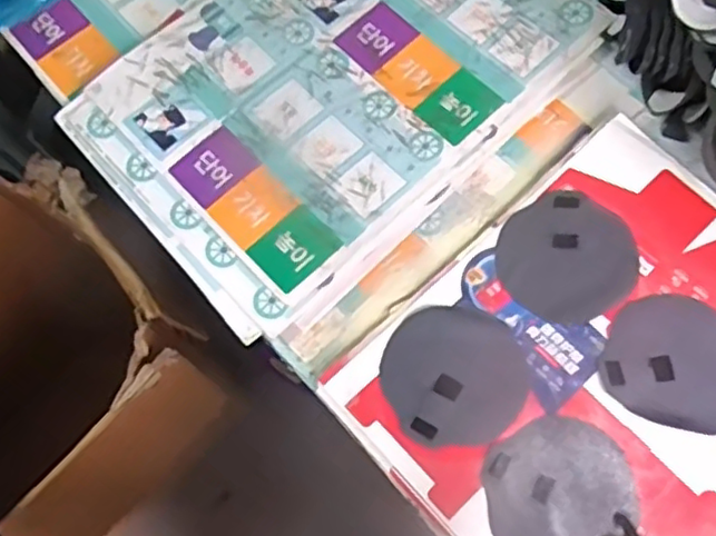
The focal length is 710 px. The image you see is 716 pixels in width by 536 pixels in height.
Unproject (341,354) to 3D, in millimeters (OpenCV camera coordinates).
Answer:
(-18, 93, 763)

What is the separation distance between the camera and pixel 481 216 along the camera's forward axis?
0.810 metres

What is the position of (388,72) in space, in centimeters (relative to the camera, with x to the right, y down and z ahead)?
(3.8, -24.4, 88.4)

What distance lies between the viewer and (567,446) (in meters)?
0.701

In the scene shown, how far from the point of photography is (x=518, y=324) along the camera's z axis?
0.751 metres

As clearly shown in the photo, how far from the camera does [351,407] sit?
73.3 centimetres

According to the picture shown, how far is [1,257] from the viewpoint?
1113 mm

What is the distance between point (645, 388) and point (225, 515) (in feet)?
3.666

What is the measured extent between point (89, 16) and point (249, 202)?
0.363m

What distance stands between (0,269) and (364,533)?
3.195ft

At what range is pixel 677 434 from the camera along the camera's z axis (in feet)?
2.285

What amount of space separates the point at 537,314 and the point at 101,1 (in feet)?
2.332

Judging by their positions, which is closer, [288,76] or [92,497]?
[288,76]

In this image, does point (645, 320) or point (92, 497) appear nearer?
point (645, 320)

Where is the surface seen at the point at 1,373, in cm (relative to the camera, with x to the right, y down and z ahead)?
(-60.0, 17.8, 121.2)

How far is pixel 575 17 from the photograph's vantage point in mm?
886

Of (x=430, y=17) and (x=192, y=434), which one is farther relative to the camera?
(x=192, y=434)

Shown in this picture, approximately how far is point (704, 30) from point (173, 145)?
0.607 m

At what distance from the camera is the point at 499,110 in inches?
33.32

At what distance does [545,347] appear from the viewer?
2.429 feet

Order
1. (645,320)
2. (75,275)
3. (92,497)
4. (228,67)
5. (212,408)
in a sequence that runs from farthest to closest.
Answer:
(75,275)
(212,408)
(92,497)
(228,67)
(645,320)

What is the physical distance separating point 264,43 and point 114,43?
0.642 ft

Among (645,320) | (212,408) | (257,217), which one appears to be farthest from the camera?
(212,408)
